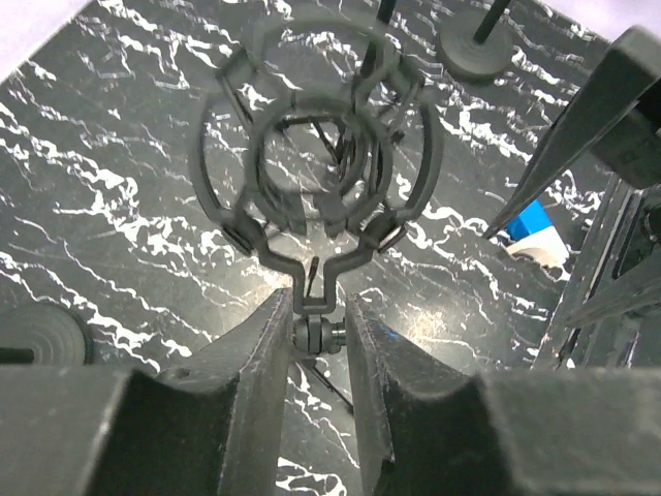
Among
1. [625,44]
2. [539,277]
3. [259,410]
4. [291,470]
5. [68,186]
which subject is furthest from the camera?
[539,277]

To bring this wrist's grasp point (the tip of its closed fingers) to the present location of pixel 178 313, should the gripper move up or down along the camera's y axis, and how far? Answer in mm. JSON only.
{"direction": "down", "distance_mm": 48}

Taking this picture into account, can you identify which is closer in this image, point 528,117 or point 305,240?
point 305,240

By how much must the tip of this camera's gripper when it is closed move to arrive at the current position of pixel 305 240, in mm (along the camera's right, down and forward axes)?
(-18, -31, 316)

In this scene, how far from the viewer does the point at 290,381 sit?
1.386 ft

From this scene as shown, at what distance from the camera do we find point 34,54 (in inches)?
19.34

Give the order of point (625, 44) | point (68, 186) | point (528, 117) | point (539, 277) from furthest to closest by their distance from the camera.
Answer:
point (528, 117), point (539, 277), point (68, 186), point (625, 44)

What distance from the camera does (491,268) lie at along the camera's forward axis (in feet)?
1.58

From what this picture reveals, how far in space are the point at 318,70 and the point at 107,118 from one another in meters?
0.27

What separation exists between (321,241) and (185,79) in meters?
0.27

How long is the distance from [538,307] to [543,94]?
0.30m

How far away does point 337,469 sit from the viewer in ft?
1.33

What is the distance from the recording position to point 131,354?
1.352 ft

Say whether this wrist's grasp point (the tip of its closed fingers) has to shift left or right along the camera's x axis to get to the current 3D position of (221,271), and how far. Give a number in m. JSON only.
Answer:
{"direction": "left", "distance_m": 0.110}

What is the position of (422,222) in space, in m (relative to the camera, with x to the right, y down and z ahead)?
(0.120, -0.035, 0.487)

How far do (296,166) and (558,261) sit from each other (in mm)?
326

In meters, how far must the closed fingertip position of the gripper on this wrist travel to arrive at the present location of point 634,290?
0.16

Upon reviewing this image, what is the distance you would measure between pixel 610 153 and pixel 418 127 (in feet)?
1.06

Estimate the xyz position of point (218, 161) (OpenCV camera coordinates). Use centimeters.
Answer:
(-12.4, -10.6, 47.9)

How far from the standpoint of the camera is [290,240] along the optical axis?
0.46 metres

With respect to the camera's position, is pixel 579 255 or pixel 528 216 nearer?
pixel 528 216

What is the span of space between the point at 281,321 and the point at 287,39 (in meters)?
0.52

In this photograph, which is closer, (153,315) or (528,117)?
(153,315)

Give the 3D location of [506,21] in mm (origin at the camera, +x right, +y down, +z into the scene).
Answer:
(270, -339, 589)

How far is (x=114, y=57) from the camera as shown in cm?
50.2

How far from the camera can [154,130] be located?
0.48 m

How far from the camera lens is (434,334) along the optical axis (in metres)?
0.45
